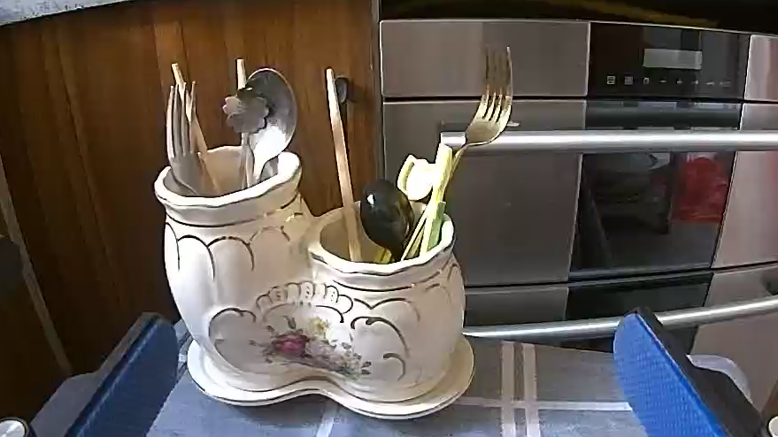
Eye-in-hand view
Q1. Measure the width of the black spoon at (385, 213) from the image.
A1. 3.5 cm.

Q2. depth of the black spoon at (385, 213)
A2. 31.3 cm.

